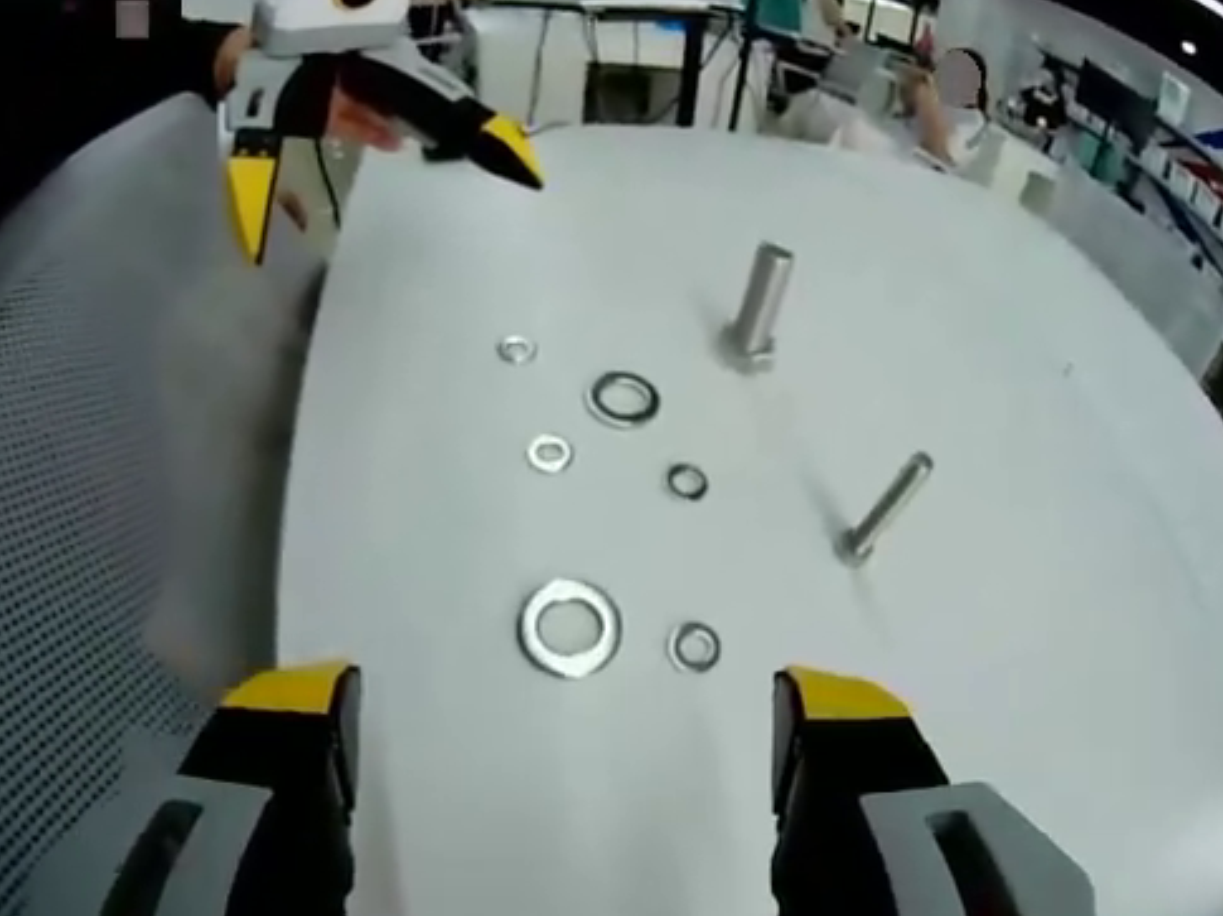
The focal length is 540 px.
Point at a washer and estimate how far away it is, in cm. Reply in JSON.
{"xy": [571, 667], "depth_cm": 16.5}
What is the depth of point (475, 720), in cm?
15.3
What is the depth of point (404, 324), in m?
0.28
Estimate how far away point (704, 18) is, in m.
0.54
